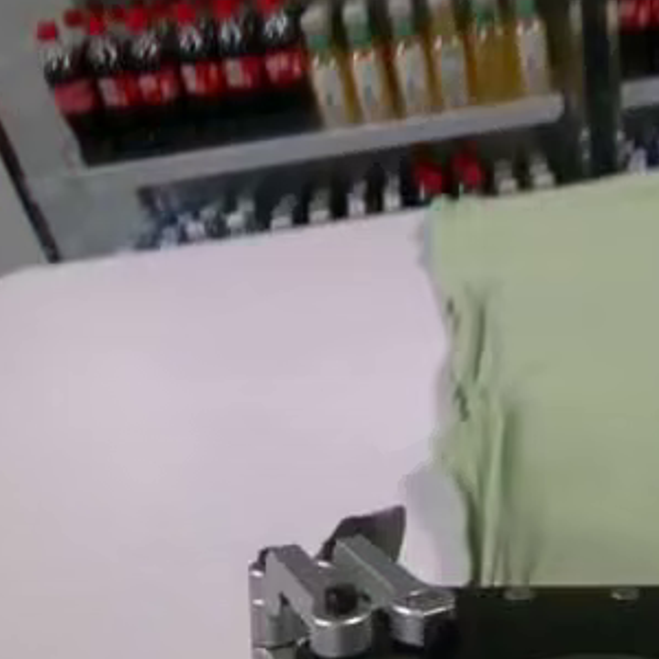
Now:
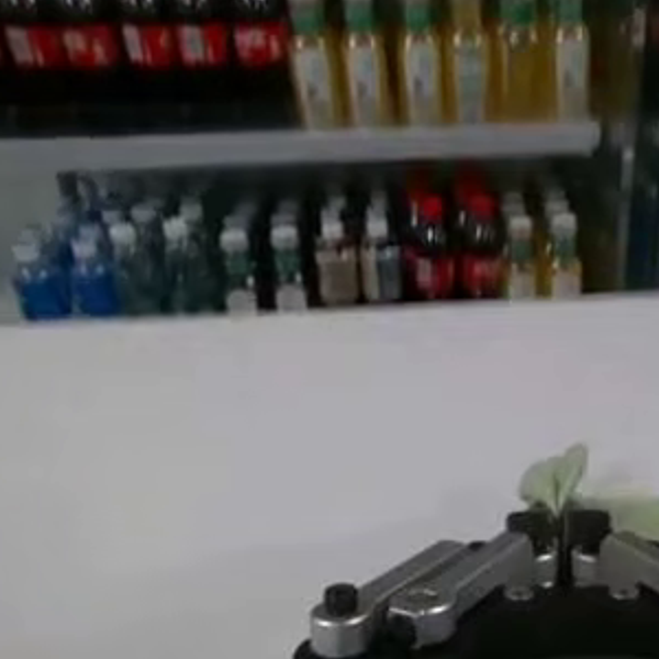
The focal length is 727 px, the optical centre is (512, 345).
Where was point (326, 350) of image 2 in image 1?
[333, 241]
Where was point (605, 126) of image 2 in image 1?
[565, 97]
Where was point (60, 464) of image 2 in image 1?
[197, 299]
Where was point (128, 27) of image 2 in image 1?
[185, 67]
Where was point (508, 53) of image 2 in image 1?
[480, 48]
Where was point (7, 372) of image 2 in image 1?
[160, 268]
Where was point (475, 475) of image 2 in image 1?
[407, 280]
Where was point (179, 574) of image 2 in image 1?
[262, 327]
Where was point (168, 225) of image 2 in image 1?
[228, 219]
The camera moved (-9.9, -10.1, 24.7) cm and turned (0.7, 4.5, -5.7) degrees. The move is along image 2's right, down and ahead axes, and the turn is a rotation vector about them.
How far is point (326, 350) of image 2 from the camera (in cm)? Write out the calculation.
In image 1: (333, 241)
Lens distortion: small
Corrected for the turn = (333, 241) rotated by (-0.7, -4.5, 5.7) degrees = (283, 227)
Shift in y = 227 - 350 = -123 px
Pixels from centre = 227 - 345 = -118 px
Depth = (focal length · move down - pixels from centre · move ahead) / shift = (727 · (-10.1) - (-118) · 24.7) / (-123) = (-7342.7 - (-2914.6)) / (-123) = -4428.1 / (-123) = 36.0 cm
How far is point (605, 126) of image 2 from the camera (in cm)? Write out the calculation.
In image 1: (565, 97)
Lens distortion: small
Corrected for the turn = (565, 97) rotated by (-0.7, -4.5, 5.7) degrees = (532, 111)
Shift in x = 532 - 605 = -73 px
Pixels from centre = 532 - 512 = 20 px
Depth = (focal length · move right - pixels from centre · move ahead) / shift = (727 · (-9.9) - 20 · 24.7) / (-73) = (-7197.3 - 494) / (-73) = -7691.3 / (-73) = 105.4 cm
